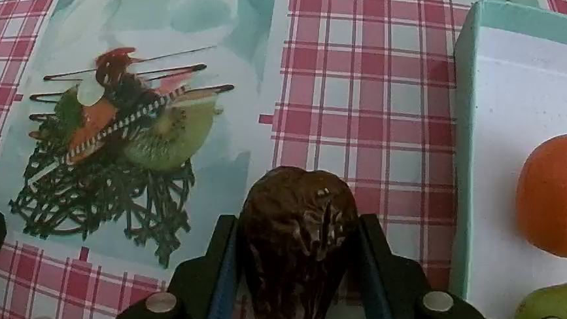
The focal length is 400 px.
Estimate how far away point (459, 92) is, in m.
0.131
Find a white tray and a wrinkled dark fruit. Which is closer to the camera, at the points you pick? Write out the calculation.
White tray: at (537, 75), depth ≈ 14.2 cm
Wrinkled dark fruit: at (297, 225), depth ≈ 10.0 cm
Depths: 10.0 < 14.2
Closer to the camera: wrinkled dark fruit
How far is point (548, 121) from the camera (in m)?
0.134
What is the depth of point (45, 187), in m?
0.135
